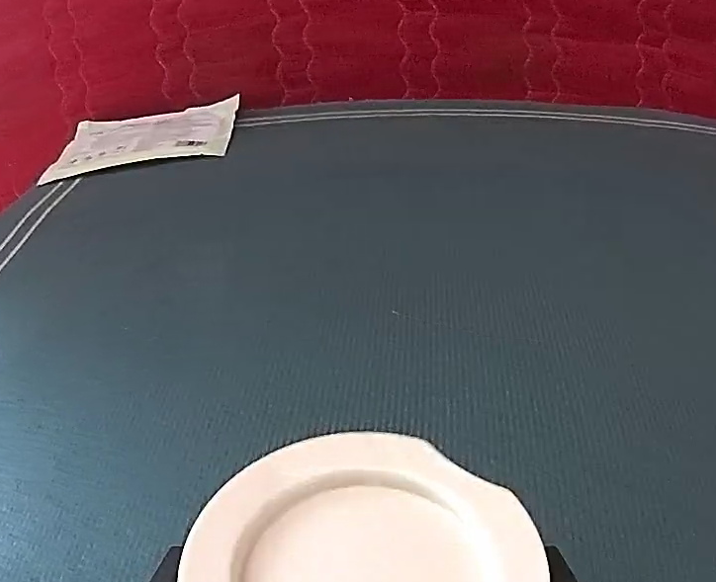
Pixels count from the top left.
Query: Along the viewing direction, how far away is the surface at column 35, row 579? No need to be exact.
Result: Approx. 15 cm
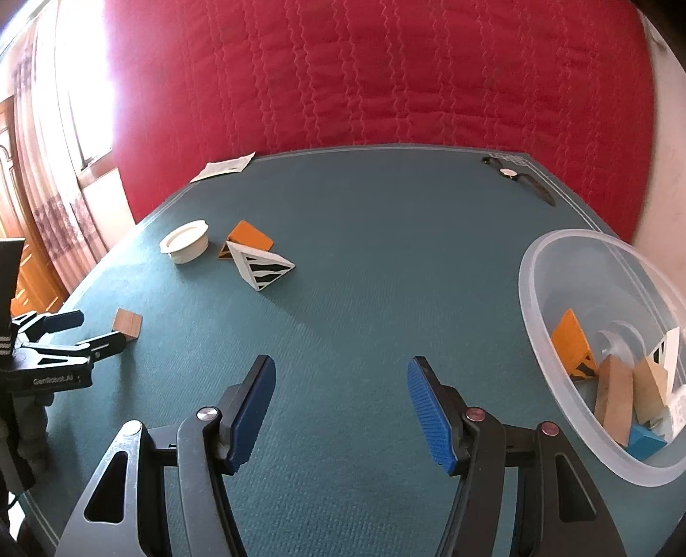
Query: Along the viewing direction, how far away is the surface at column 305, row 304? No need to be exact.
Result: Approx. 20 cm
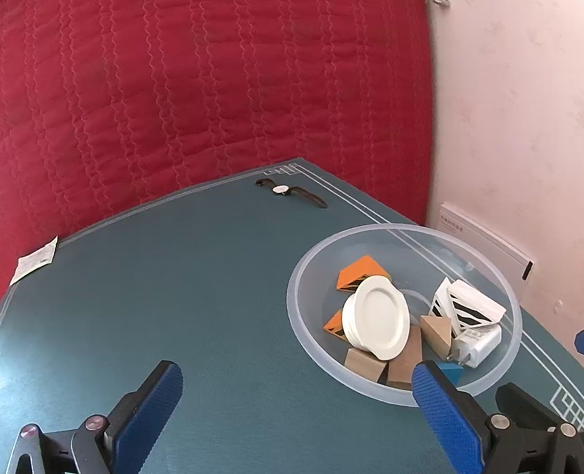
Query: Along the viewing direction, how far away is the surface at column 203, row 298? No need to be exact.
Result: Approx. 30 cm
